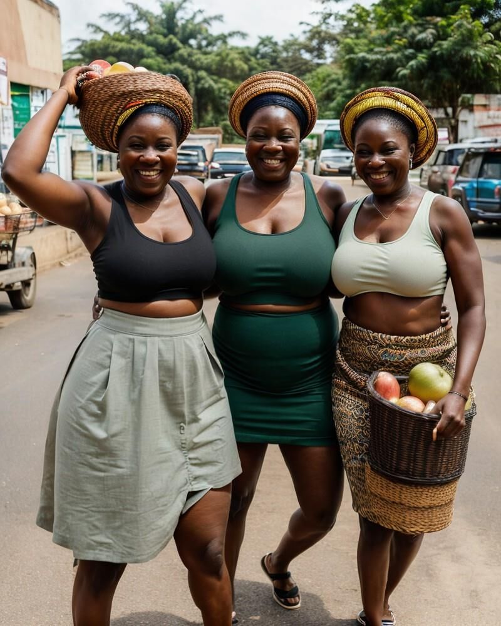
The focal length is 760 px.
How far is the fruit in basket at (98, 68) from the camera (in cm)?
278.9
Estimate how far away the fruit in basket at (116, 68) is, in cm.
270.3
